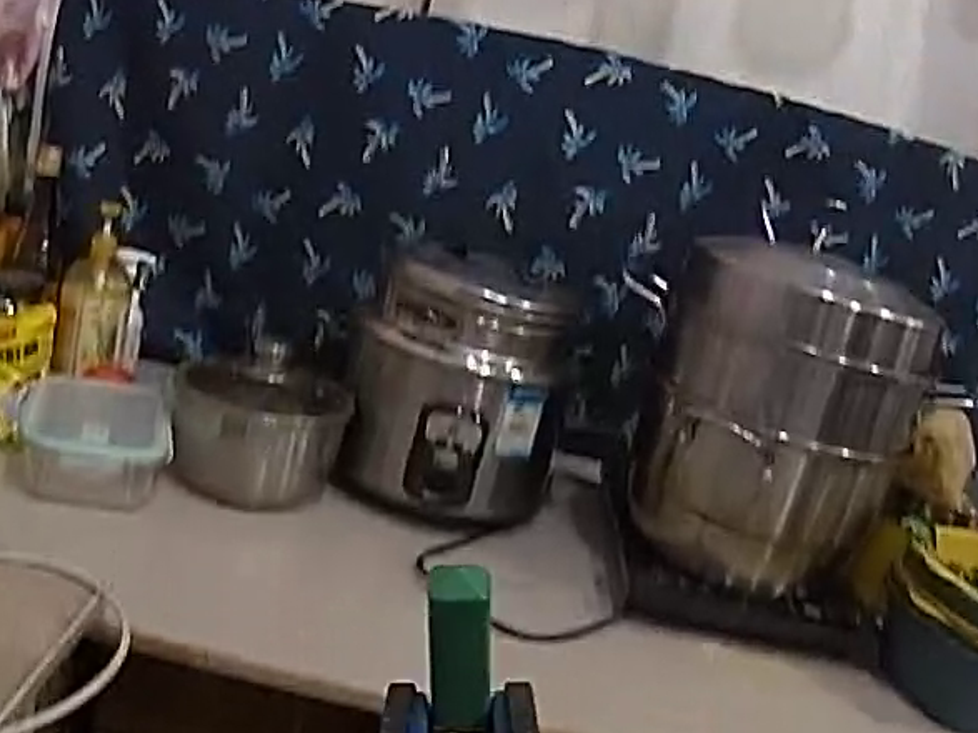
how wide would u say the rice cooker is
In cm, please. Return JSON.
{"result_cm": 22.0}
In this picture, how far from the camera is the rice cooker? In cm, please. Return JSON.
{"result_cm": 101.7}
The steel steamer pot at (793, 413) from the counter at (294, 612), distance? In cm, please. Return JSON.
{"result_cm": 48.4}
